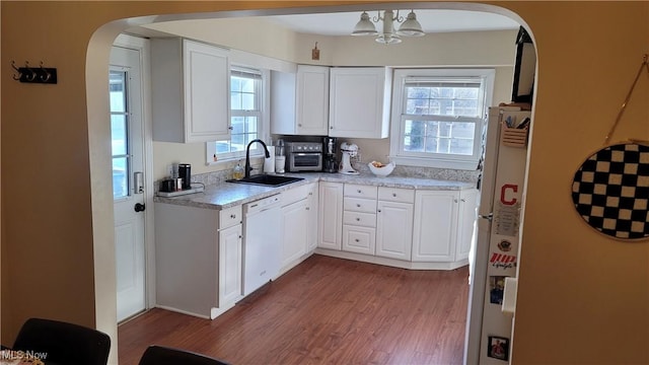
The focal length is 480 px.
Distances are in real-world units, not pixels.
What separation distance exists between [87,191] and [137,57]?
135 cm

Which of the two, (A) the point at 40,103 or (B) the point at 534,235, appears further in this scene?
(A) the point at 40,103

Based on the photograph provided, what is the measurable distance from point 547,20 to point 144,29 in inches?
99.6

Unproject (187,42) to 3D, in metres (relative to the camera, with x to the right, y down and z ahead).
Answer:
(-1.00, -1.02, 3.48)

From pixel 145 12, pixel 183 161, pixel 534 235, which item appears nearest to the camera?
pixel 534 235

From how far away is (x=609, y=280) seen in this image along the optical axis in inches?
69.2

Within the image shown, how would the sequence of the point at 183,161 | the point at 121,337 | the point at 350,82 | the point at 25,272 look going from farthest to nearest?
the point at 350,82 → the point at 183,161 → the point at 121,337 → the point at 25,272

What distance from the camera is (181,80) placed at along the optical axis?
11.4 ft

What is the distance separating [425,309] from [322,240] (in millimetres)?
1581

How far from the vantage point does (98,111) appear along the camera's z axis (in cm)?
253

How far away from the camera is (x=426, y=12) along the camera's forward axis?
384 centimetres

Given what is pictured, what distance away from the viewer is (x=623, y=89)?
1667 mm

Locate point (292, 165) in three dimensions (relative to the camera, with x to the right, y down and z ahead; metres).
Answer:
(-0.35, -0.18, 5.28)

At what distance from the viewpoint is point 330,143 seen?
17.9 ft

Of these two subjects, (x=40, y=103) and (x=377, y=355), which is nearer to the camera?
(x=40, y=103)

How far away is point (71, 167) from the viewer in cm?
255

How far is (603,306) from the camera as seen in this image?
1.78 m

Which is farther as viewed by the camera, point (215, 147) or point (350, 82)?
point (350, 82)

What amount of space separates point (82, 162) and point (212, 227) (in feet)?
3.93

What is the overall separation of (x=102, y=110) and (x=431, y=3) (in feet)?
5.78

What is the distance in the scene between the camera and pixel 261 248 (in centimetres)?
407

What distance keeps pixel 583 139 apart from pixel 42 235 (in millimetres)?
2738

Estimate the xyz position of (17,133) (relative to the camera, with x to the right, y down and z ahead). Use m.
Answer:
(-1.69, -0.27, 2.64)
